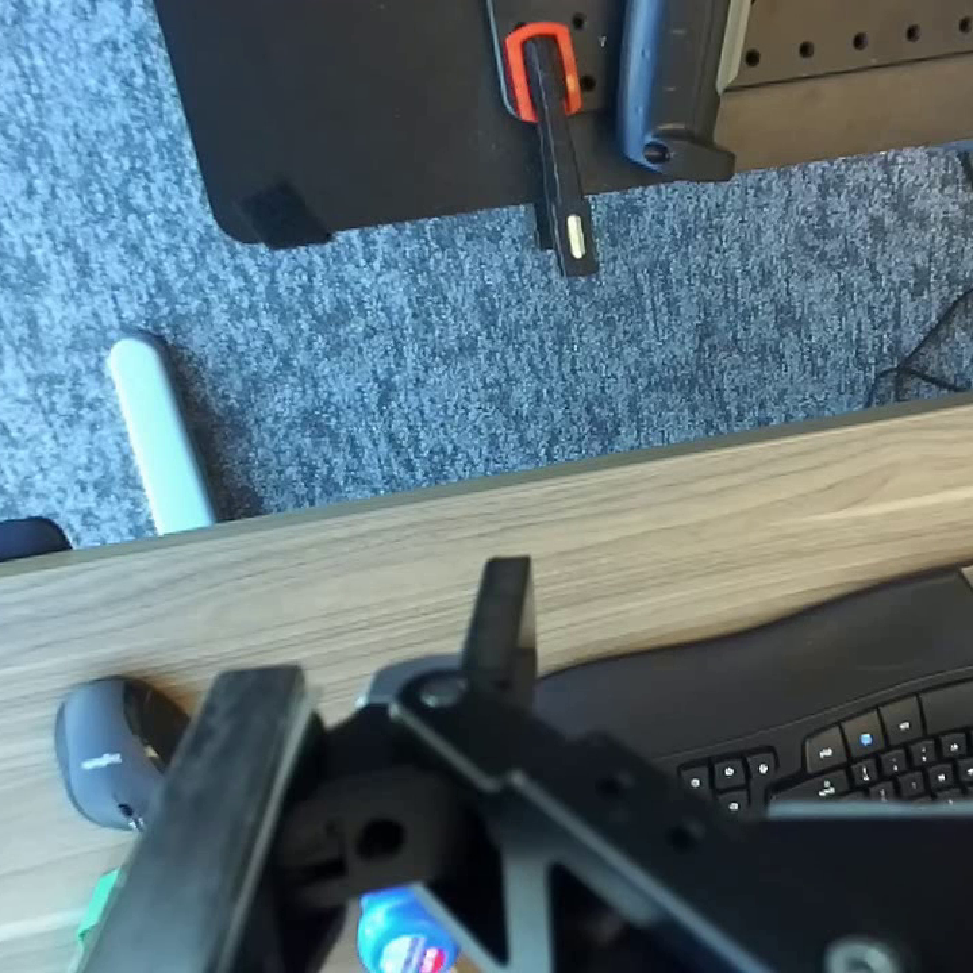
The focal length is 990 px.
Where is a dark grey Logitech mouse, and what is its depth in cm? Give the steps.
Pixel: (122, 720)
Opposite edges: (84, 815), (137, 680)
Size in the image = √((137 − 84)² + (815 − 680)²) = 145 px
Actual size ≈ 7.8 cm
Depth = focal length × actual size / size in the image = 990 × 7.8 / 145 = 53.3 cm
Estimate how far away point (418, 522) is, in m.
0.534
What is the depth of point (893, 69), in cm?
47.5
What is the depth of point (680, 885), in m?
0.077
